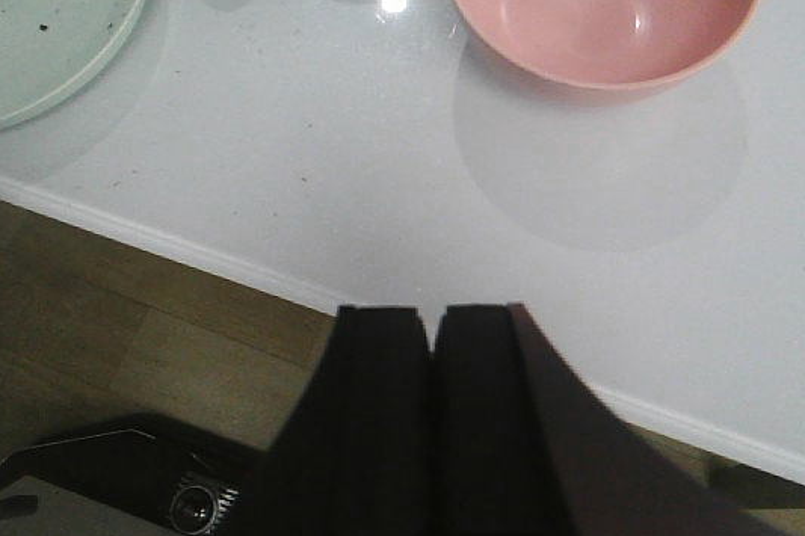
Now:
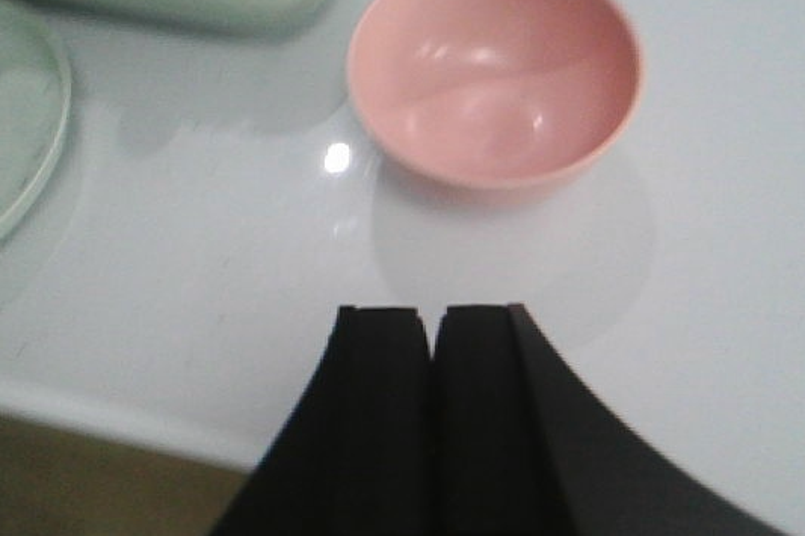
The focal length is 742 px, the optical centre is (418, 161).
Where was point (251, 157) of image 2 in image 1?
[335, 24]
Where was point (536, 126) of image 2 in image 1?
[637, 23]
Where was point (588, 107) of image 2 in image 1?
[689, 6]
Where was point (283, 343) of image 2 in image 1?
[361, 212]
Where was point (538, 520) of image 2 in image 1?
on the gripper
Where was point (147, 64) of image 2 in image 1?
out of view
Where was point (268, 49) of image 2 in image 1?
out of view
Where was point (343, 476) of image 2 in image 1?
on the gripper
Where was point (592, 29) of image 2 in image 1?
out of view
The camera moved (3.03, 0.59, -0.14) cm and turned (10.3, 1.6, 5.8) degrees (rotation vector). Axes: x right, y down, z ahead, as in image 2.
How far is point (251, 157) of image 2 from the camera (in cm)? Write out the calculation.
In image 1: (335, 24)
Lens distortion: small
Corrected for the turn = (335, 24) rotated by (-10.3, -1.6, -5.8) degrees = (309, 168)
Disparity in x = 309 − 251 = 58 px
Pixels from centre = 309 − 418 = -109 px
Depth = (focal length × move right − pixels from centre × move ahead) ÷ disparity = (742 × 3.03 − (-109) × (-0.14)) ÷ 58 = (2248.26 − 15.26) ÷ 58 = 2233 ÷ 58 = 38.5 cm
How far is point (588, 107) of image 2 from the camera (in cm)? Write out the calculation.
In image 1: (689, 6)
Lens distortion: small
Corrected for the turn = (689, 6) rotated by (-10.3, -1.6, -5.8) degrees = (650, 118)
Disparity in x = 650 − 588 = 62 px
Pixels from centre = 650 − 418 = 232 px
Depth = (focal length × move right − pixels from centre × move ahead) ÷ disparity = (742 × 3.03 − 232 × (-0.14)) ÷ 62 = (2248.26 − (-32.48)) ÷ 62 = 2280.74 ÷ 62 = 36.8 cm
